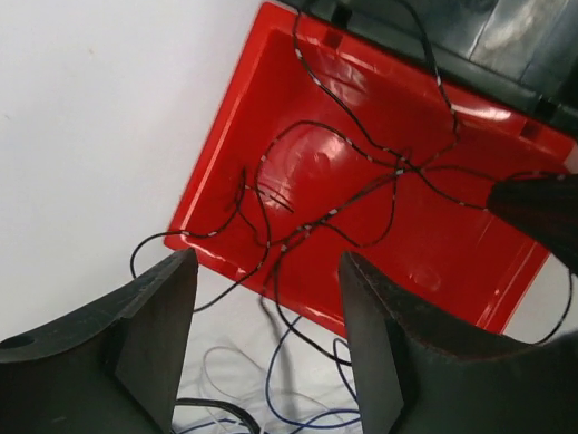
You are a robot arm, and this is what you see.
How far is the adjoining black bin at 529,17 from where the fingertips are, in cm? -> 19.6
